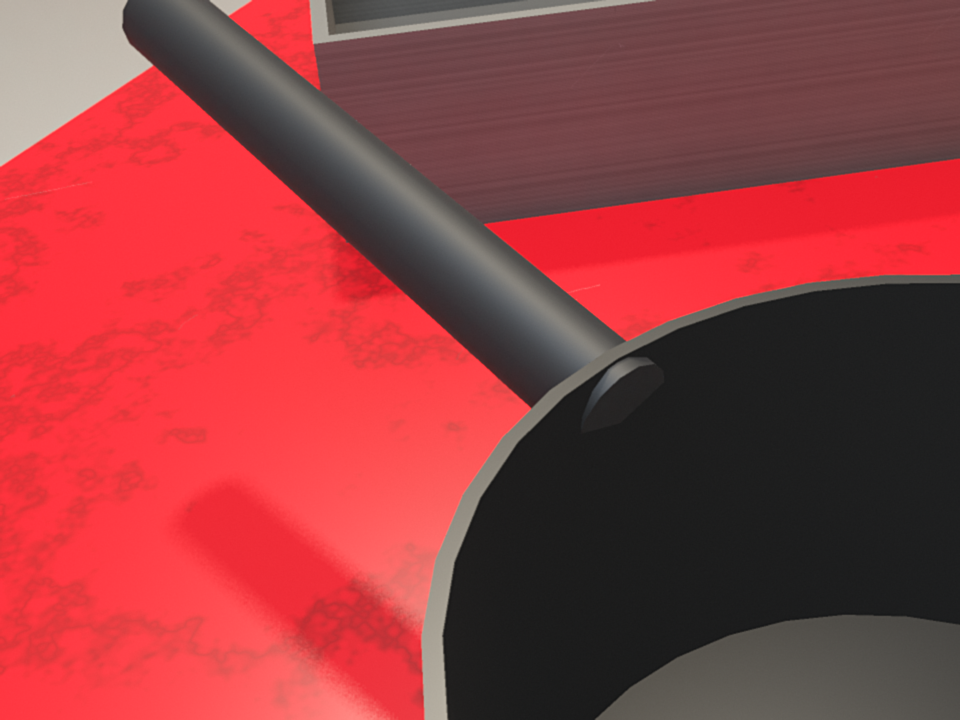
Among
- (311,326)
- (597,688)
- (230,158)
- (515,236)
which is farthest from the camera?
(230,158)

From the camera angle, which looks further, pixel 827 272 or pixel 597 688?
pixel 827 272

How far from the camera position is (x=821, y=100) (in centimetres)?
44.1

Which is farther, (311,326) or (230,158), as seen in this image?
(230,158)

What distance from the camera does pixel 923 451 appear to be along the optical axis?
26.3cm

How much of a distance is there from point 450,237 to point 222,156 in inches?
11.10

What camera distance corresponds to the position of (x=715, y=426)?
0.828 ft

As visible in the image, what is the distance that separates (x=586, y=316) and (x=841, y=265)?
0.203 metres

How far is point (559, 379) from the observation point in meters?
0.231

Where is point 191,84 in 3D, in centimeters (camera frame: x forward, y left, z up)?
(30.1, 6.9, 6.6)

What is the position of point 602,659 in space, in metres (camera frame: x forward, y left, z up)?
(0.268, -0.026, -0.063)

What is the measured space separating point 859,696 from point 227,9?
317.2 cm

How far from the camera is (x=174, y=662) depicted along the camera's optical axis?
0.993 feet

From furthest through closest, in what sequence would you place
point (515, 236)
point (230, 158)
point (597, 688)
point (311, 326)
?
point (230, 158), point (515, 236), point (311, 326), point (597, 688)

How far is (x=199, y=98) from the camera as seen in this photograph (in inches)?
11.82

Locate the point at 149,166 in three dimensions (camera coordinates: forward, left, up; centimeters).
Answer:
(50.7, 13.3, 7.8)

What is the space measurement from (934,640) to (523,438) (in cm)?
13.0

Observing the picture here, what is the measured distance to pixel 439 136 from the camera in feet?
1.408

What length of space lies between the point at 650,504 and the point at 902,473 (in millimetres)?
57

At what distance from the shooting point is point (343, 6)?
598 mm

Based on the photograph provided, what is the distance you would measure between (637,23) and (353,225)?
187 mm

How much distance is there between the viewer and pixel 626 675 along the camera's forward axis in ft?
0.913
